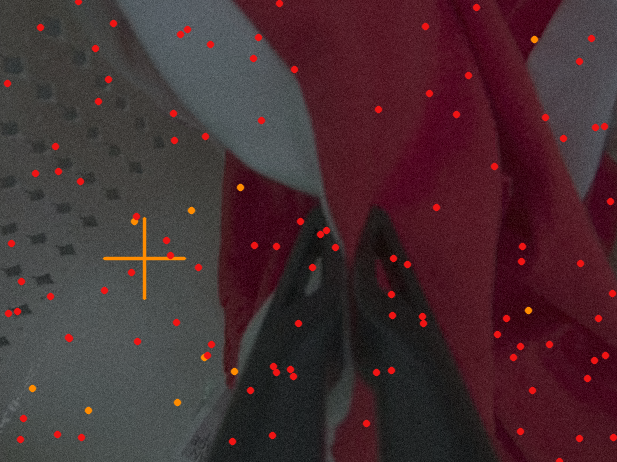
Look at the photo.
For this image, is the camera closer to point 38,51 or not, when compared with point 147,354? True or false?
True.
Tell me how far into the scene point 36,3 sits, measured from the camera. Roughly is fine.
Roughly 15 centimetres from the viewpoint.
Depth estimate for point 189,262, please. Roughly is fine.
I'd say 25 centimetres.
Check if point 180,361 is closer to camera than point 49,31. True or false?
False.
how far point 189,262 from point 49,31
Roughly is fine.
Close to 12 centimetres.
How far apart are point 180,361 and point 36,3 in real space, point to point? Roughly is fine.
About 16 centimetres.
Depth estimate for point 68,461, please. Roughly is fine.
Point 68,461 sits about 25 centimetres away.
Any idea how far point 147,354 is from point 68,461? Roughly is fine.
About 5 centimetres.
